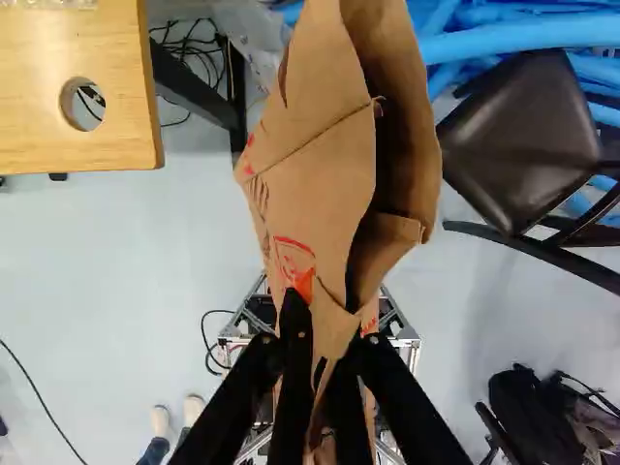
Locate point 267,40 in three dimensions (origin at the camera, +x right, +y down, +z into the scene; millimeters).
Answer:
(-152, -598, 678)

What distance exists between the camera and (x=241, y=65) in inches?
36.40

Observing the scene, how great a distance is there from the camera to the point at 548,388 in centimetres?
125.8

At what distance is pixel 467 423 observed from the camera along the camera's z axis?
1425 mm

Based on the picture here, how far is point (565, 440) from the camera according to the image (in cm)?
95.8

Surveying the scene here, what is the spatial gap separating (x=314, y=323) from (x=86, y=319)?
173.2cm

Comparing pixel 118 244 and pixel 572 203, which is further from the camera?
pixel 118 244

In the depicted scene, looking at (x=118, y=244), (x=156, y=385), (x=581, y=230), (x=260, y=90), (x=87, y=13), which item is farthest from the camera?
(x=156, y=385)

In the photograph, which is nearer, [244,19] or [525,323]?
[244,19]

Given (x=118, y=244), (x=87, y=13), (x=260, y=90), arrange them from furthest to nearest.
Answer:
(x=118, y=244) > (x=260, y=90) > (x=87, y=13)

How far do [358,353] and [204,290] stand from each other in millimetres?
1253

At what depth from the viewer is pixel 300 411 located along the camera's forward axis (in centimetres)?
9.1

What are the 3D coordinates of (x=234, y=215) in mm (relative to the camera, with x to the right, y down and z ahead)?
(-401, -123, 1099)

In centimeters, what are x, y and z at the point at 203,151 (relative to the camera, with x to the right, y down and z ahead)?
(-51.3, -40.0, 102.5)

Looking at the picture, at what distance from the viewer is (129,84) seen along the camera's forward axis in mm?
346

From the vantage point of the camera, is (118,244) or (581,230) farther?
(118,244)

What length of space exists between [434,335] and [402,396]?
138.9cm

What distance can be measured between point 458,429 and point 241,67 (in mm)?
2308

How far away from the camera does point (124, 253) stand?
1.14 meters

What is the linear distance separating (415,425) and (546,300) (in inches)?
65.10

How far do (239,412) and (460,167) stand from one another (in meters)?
0.73

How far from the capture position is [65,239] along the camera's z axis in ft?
3.69

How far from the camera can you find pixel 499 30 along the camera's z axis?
1.686ft
